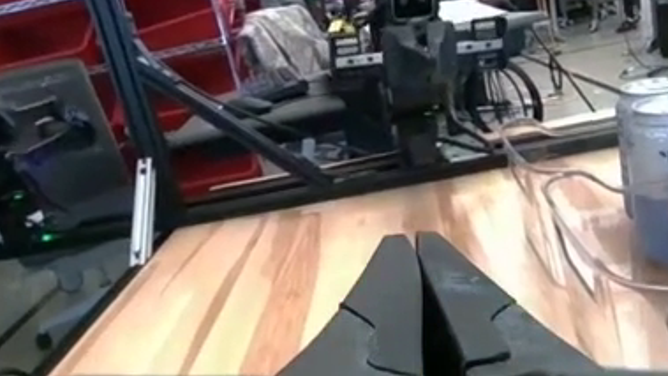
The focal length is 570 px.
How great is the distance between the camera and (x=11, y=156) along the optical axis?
2.702ft

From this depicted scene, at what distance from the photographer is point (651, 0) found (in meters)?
4.893

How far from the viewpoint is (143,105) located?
0.765m

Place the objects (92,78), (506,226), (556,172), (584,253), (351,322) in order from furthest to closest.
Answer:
(92,78)
(556,172)
(506,226)
(584,253)
(351,322)

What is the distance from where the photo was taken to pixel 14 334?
7.655 feet

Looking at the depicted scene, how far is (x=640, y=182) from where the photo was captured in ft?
1.448

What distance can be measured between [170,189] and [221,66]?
1820 mm

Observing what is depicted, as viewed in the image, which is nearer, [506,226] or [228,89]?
[506,226]

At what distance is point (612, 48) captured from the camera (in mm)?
5423

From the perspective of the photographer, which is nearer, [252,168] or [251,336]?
[251,336]

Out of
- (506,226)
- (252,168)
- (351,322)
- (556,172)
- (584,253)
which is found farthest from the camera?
(252,168)

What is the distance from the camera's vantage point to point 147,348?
0.519m

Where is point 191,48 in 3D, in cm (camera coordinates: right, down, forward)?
(-61.7, -60.4, 247.9)

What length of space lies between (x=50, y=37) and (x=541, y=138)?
240.0 cm

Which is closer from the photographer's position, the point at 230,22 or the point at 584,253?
the point at 584,253

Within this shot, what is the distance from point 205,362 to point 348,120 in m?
0.735

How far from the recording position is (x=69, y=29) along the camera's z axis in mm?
2514

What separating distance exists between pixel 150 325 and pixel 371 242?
0.777 ft

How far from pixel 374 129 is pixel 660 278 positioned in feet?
2.359

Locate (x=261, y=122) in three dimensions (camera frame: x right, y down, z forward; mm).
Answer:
(-142, -129, 1134)

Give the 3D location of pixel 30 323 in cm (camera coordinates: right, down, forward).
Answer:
(-124.7, 55.6, 240.8)

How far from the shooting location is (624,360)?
36.3 cm

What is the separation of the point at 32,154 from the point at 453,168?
624 mm
